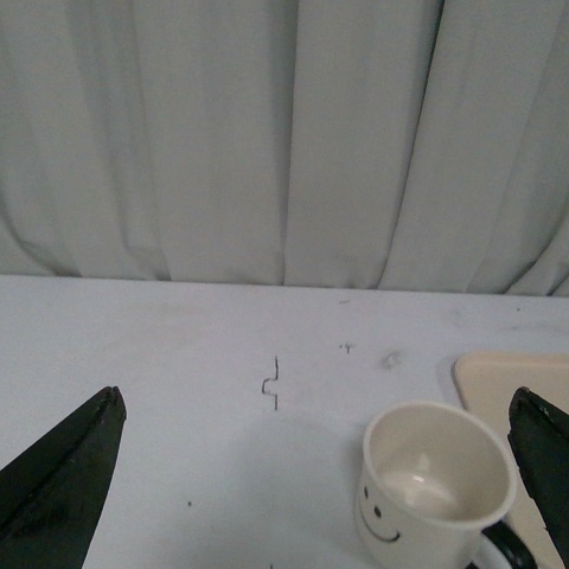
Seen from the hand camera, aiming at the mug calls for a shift down.
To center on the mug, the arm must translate right.
